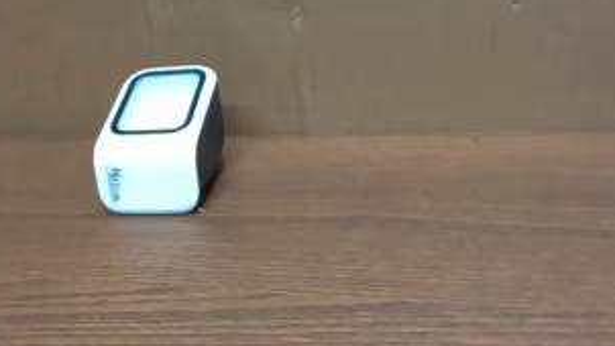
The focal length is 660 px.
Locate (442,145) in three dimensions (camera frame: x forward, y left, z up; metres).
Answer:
(0.598, -0.119, 0.025)

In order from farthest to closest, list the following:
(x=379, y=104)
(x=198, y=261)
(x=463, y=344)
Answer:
(x=379, y=104), (x=198, y=261), (x=463, y=344)

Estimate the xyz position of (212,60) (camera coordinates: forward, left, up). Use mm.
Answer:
(645, 94, 112)

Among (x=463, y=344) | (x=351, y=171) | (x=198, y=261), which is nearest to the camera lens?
(x=463, y=344)

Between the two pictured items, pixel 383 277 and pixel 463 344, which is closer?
pixel 463 344

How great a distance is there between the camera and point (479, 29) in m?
0.57

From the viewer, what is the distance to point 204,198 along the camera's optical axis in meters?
0.56

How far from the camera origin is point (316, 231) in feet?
1.61

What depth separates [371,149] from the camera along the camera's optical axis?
60.5 centimetres

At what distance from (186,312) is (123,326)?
1.59 inches

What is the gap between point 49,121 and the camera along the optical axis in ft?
2.38

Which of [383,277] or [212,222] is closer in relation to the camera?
[383,277]

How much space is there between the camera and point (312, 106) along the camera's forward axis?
0.64 metres

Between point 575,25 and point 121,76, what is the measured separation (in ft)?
1.42

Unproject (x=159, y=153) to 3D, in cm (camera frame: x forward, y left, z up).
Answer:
(51.4, 11.7, 1.5)

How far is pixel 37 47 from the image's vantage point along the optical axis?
2.247ft

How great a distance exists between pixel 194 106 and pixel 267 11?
0.423ft

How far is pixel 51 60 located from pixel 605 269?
22.05 inches

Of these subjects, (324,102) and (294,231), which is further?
(324,102)

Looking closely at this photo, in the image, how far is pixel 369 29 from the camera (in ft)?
1.96

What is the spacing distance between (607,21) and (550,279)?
252mm

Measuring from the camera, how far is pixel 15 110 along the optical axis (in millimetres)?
728

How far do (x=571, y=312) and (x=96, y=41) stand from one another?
0.51 metres
